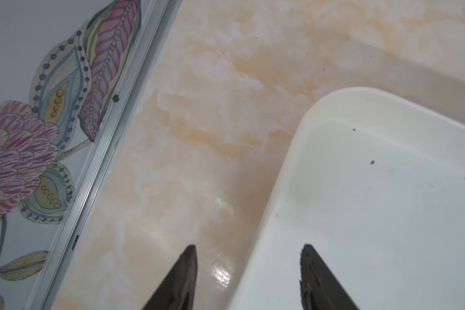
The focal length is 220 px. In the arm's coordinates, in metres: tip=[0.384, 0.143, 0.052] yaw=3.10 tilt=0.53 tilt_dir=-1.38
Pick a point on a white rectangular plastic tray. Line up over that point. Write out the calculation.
White rectangular plastic tray: at (431, 214)
Spot straight below the gripper: (260, 222)
Gap right in the image ≈ 0.096 m
Gap up in the image ≈ 0.009 m
Image right, in the arm's axes = (cos(yaw), sin(yaw)) = (cos(3.10), sin(3.10)) = (-0.999, 0.042)
Image up, in the arm's axes = (-sin(yaw), cos(yaw)) = (-0.042, -0.999)
Move = gap right × image right + gap up × image up = 0.096 × (-0.999, 0.042) + 0.009 × (-0.042, -0.999) = (-0.096, -0.005) m
New position = tip + move = (0.384, 0.143) + (-0.096, -0.005) = (0.288, 0.138) m
Length of the move = √((-0.096)² + (-0.005)²) = 0.096 m
Lined up to begin with (within 0.02 m)? 0.096 ≥ 0.02, so no
